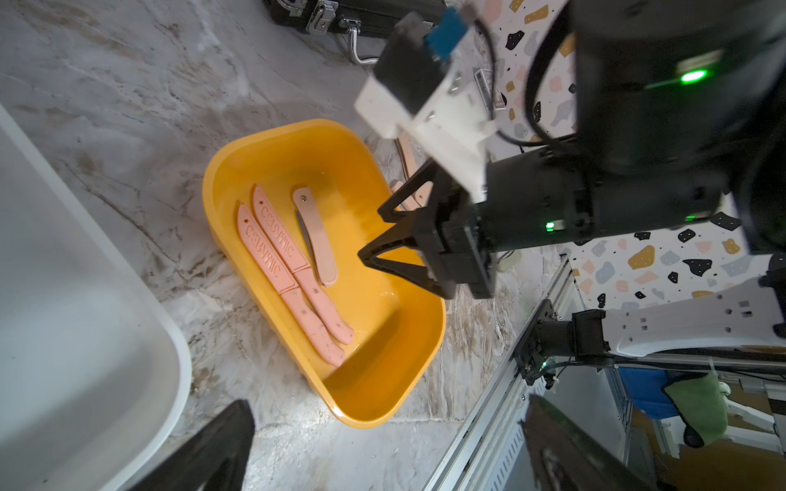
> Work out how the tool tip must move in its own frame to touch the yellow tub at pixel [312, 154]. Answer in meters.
Move the gripper 0.077 meters left, 0.047 meters up and 0.232 meters forward.
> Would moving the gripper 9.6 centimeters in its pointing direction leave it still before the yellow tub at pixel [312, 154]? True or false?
True
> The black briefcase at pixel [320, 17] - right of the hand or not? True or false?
False
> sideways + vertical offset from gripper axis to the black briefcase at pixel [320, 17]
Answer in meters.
It's 0.076 meters left and 0.172 meters up.
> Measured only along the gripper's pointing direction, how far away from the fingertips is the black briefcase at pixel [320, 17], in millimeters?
About 330 millimeters along the axis.
